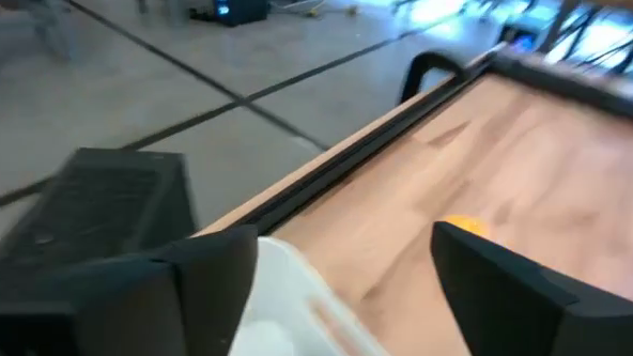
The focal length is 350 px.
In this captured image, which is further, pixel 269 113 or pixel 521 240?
pixel 269 113

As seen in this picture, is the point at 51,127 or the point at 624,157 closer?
the point at 624,157

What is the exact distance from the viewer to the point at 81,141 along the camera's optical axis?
5.647 ft

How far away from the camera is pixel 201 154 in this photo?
1.697 meters

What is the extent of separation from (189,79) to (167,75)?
0.170 meters

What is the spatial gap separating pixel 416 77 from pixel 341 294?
440mm

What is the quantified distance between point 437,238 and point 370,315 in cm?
17.6

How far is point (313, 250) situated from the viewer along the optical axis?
11.71 inches

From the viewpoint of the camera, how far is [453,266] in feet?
0.300

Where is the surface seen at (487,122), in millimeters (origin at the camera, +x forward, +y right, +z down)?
(497, 245, -80)

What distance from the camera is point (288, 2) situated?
367.1 cm

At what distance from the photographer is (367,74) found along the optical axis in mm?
2571

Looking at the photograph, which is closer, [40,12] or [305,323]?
[305,323]

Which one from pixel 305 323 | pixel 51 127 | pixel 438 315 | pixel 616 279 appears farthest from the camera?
pixel 51 127

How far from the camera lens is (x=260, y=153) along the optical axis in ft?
5.721

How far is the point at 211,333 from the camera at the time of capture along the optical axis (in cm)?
7.2

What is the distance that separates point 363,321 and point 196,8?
3493 mm

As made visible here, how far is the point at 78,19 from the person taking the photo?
2.921 m

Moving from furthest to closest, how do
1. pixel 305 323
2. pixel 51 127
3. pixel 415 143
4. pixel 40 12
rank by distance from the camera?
pixel 40 12 → pixel 51 127 → pixel 415 143 → pixel 305 323

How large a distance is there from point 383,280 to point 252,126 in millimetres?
1722

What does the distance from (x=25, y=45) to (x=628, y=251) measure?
11.156 ft

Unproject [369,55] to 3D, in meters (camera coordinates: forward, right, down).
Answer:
(2.847, 0.435, -1.010)

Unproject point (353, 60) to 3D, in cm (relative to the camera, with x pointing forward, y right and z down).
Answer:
(274.1, 29.2, -93.0)
